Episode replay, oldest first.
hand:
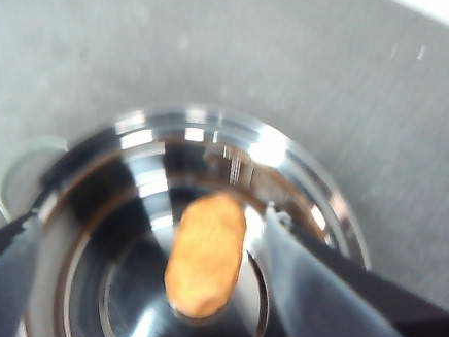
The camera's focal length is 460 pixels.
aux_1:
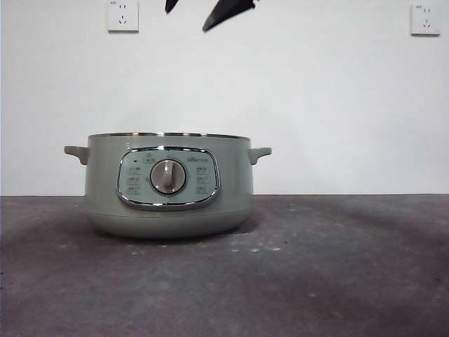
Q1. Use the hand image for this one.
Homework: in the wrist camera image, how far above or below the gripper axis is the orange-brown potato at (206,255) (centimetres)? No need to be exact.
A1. 12 cm down

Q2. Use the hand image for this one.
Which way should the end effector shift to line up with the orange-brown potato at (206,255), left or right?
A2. Right

